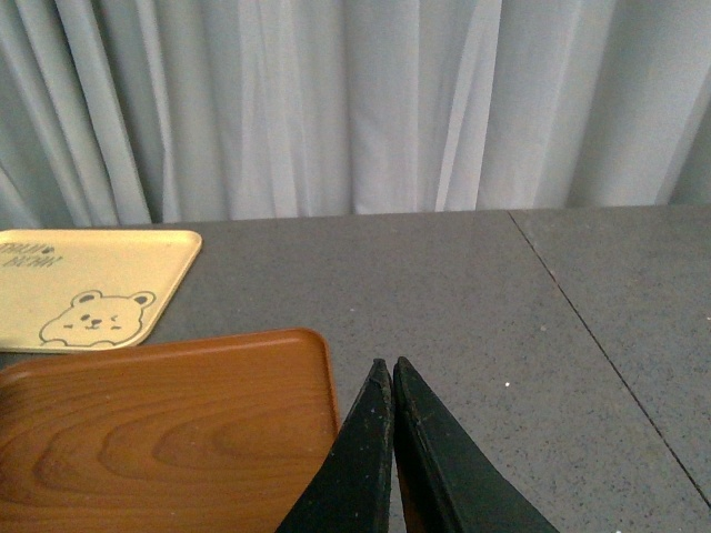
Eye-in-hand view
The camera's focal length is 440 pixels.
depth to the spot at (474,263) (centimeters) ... 55.5
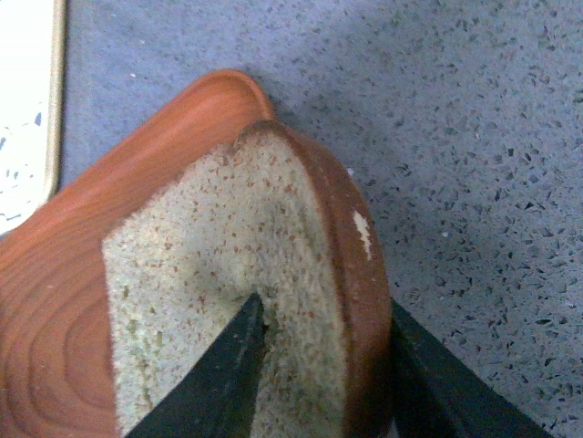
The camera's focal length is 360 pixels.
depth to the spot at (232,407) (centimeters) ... 6.7
